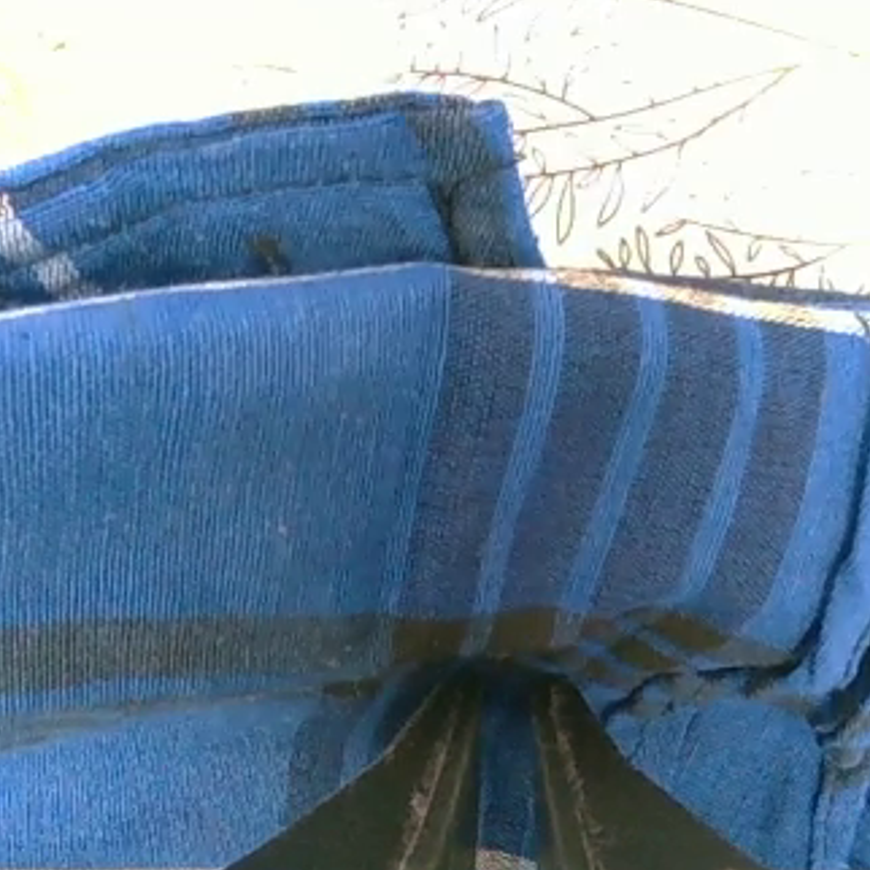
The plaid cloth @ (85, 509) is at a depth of one hundred nine millimetres.
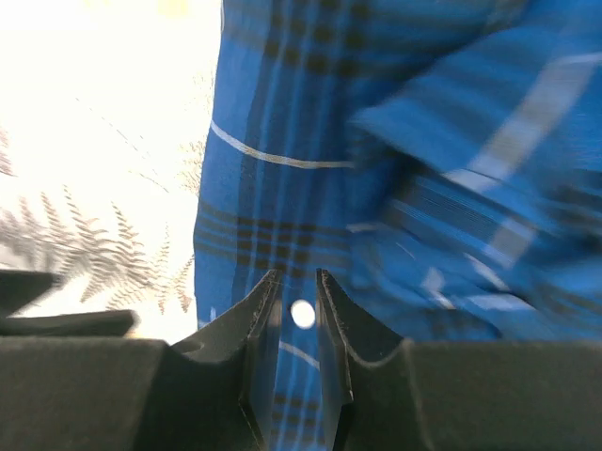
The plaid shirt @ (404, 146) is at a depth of one hundred forty-seven millimetres.
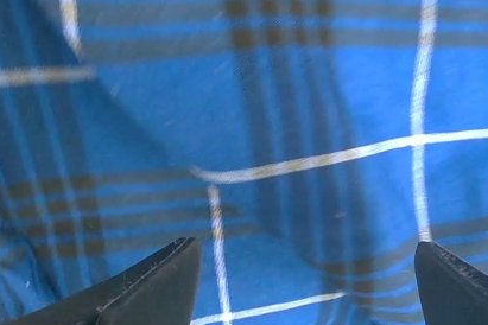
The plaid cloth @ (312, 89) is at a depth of one hundred seventy-four millimetres.
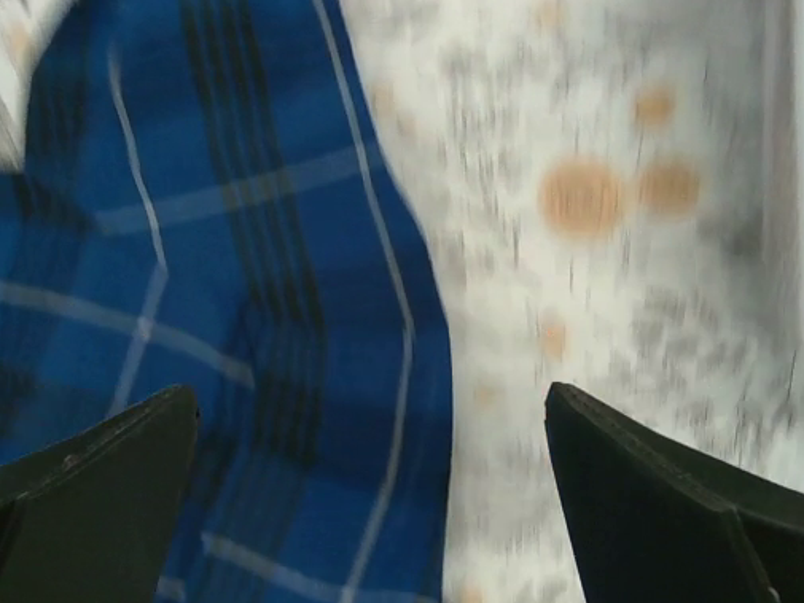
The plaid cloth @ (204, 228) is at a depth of two hundred ninety-seven millimetres.
